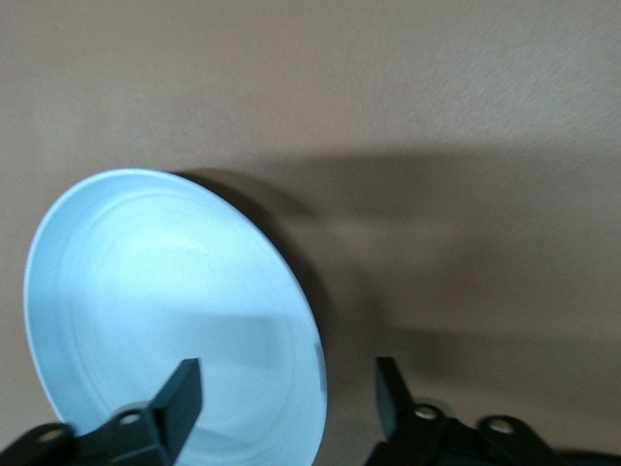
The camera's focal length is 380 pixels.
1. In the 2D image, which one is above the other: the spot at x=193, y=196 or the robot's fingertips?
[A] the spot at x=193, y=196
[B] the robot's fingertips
[A] the spot at x=193, y=196
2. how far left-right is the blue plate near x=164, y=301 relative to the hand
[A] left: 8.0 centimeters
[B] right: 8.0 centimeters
[A] left: 8.0 centimeters
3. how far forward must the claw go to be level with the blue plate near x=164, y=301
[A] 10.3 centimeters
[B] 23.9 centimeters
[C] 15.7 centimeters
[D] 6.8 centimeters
[D] 6.8 centimeters
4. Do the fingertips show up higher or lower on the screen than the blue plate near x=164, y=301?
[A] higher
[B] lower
[B] lower
